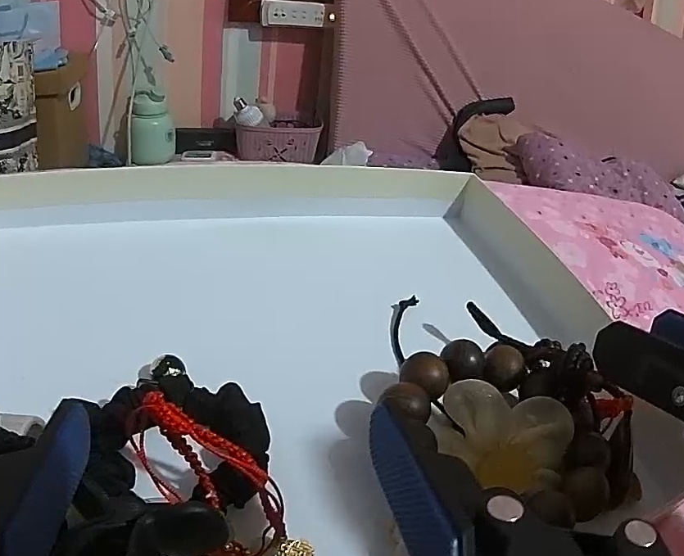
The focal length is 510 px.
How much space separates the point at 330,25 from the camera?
3.462ft

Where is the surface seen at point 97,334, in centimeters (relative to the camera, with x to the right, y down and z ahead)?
(-10.3, 2.4, 19.6)

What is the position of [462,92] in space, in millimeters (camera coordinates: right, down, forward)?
(310, -442, 1158)

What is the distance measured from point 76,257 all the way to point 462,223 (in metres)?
0.239

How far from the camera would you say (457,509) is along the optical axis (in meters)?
0.079

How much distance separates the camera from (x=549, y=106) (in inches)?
49.64

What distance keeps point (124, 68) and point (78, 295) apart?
0.987 m

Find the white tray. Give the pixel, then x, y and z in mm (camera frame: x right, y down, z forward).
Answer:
(146,284), at (-93, 3, 228)

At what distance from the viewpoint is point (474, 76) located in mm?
1152

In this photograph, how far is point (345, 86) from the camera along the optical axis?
1055 millimetres

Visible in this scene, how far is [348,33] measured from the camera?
3.298 feet

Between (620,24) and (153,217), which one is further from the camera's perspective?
(620,24)

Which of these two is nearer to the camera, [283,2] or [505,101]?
[283,2]

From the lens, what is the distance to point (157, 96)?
993 millimetres

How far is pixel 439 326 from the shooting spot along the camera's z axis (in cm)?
24.6

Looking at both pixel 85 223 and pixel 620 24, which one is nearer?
pixel 85 223

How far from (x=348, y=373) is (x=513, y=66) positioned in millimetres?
1217
